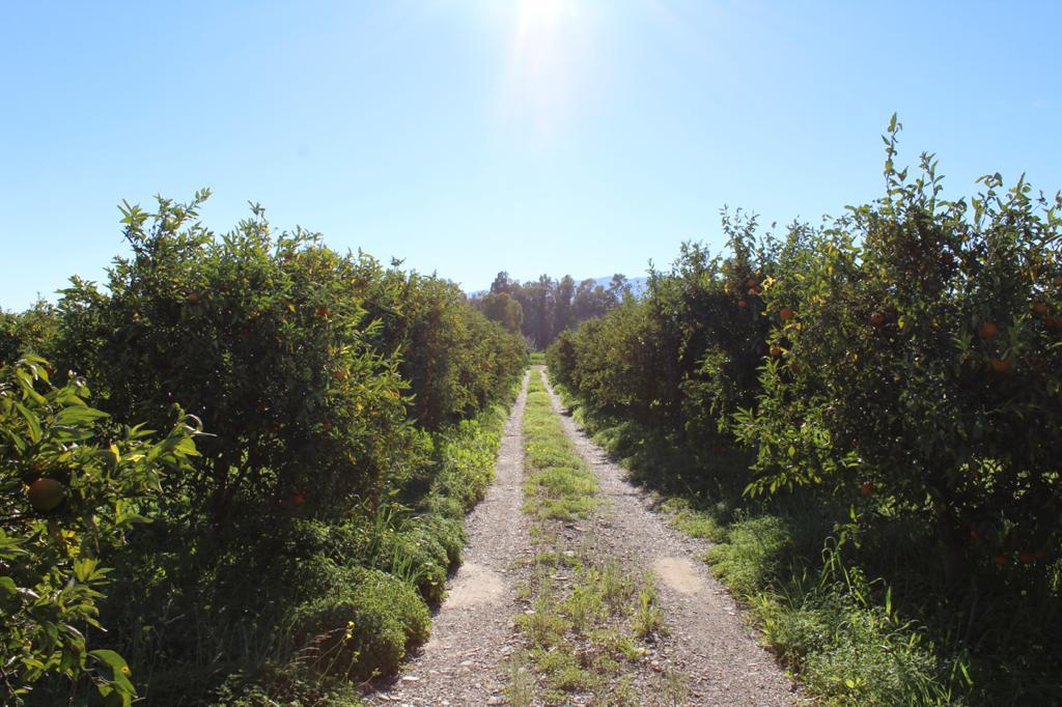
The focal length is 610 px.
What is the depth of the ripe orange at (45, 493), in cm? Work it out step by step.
Opposite edges: (28, 495), (65, 495)
Actual size ≈ 9.4 cm
Size in the image = 65 − 28 = 37 px
Distance = focal length × actual size / size in the image = 610 × 9.4 / 37 = 155.0 cm
